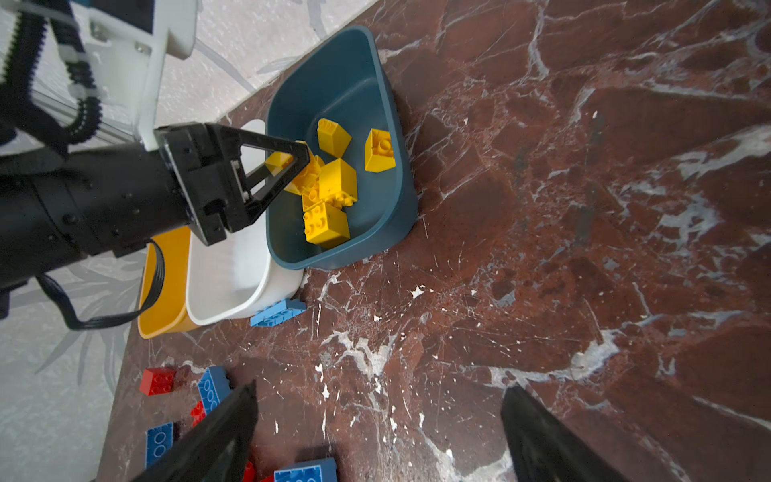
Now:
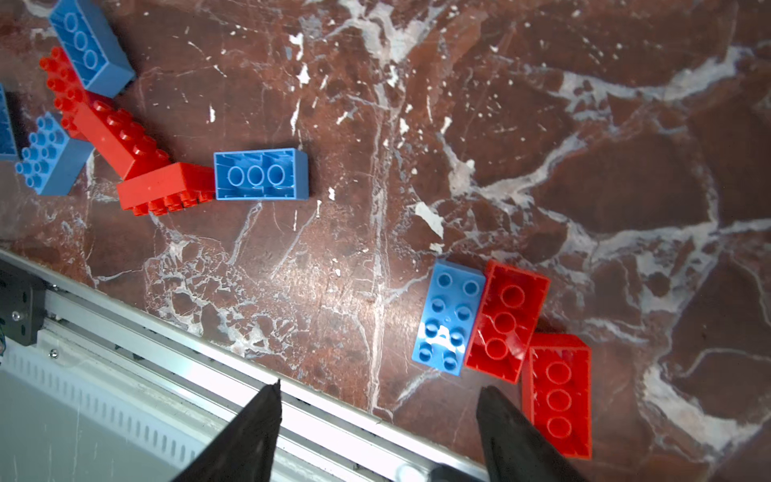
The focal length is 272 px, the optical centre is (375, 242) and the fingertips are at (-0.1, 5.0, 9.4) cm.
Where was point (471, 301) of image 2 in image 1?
out of view
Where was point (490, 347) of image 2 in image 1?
out of view
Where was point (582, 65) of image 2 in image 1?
[499, 360]
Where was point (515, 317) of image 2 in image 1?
out of view
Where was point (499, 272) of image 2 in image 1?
out of view
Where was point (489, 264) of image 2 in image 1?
out of view
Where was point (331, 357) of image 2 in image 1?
out of view
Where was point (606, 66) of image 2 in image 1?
[517, 358]
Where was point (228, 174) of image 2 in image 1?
out of view
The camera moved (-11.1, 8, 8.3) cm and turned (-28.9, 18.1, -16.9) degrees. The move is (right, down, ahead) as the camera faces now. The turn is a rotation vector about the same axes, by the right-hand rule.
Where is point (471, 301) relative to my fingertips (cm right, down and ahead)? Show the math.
Same point in image 1: out of view, so can't triangulate
Depth ≈ 16.9 cm
Right of the camera ≈ 6.0 cm
Down from the camera ≈ 3.4 cm
Offset = (right, down, depth) - fingertips = (6.0, 3.4, 16.9) - (-0.1, 5.0, 9.4) = (6.1, -1.6, 7.5) cm
Would closing now pinch that exact spot? no
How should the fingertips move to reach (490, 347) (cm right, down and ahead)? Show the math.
Same point in image 1: out of view, so can't triangulate
Depth ≈ 16.7 cm
Right of the camera ≈ 7.1 cm
Down from the camera ≈ 6.0 cm
Offset = (right, down, depth) - fingertips = (7.1, 6.0, 16.7) - (-0.1, 5.0, 9.4) = (7.2, 1.0, 7.3) cm
Would closing now pinch that exact spot? no
